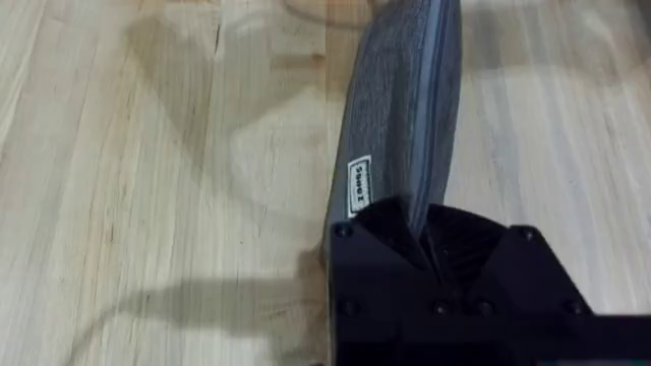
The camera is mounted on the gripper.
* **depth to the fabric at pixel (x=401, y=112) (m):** 0.18
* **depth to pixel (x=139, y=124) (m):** 0.28
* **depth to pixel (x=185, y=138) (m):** 0.28
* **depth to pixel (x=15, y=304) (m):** 0.23
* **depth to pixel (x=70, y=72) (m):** 0.28
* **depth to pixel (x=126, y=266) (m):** 0.25
